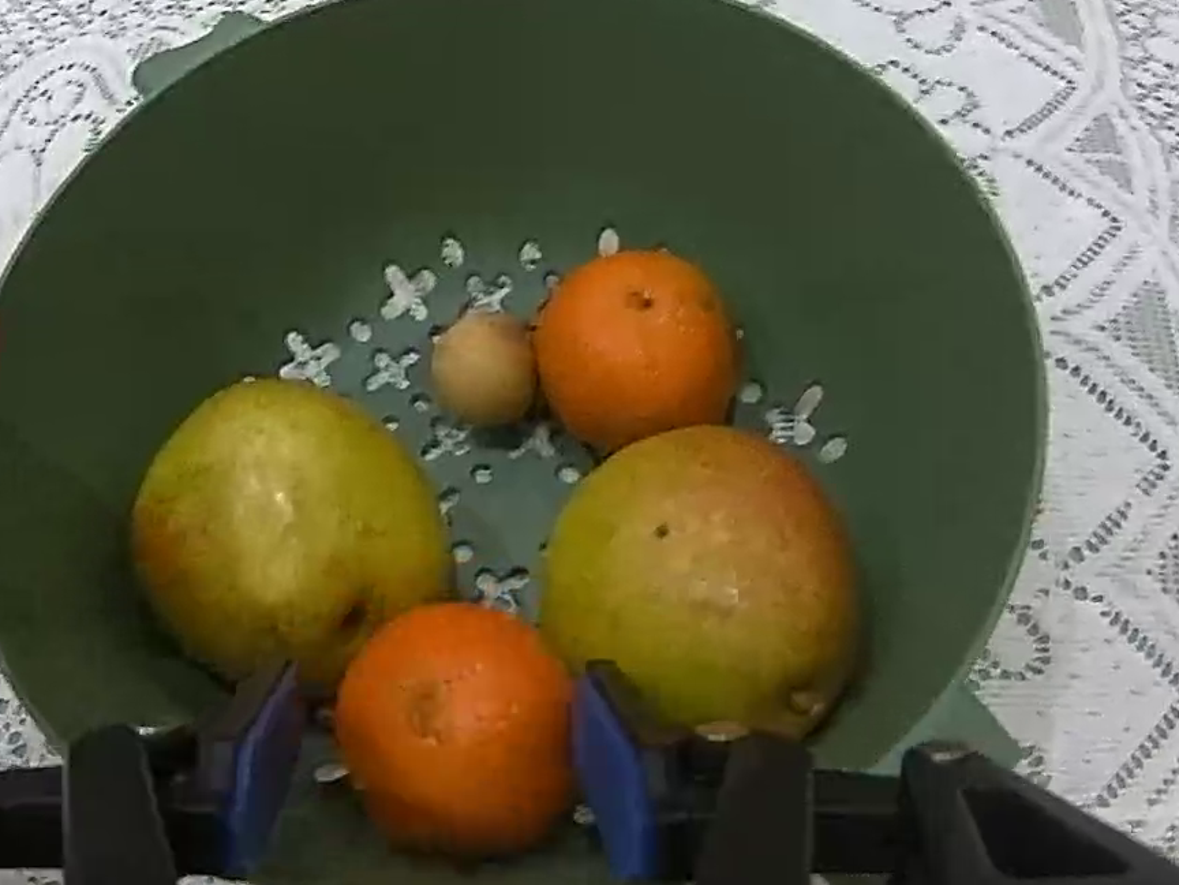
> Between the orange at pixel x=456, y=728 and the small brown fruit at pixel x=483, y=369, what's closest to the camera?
The orange.
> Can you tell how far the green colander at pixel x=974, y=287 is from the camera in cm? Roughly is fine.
17 cm.
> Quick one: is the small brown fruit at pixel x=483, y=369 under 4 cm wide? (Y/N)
Y.
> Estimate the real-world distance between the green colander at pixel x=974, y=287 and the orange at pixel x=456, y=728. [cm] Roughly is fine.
12 cm.
